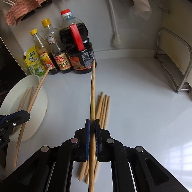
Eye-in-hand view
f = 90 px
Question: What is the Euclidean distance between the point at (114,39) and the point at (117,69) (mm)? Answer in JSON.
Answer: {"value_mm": 127}

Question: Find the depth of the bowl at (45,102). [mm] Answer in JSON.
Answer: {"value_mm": 284}

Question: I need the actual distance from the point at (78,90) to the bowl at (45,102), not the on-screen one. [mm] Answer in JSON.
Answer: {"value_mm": 122}

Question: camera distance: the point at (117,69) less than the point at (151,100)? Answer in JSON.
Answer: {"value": false}

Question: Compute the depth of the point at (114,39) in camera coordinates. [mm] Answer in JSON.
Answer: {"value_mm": 324}

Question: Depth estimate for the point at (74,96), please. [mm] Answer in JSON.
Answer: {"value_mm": 307}

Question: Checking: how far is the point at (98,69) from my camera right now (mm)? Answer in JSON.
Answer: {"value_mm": 370}

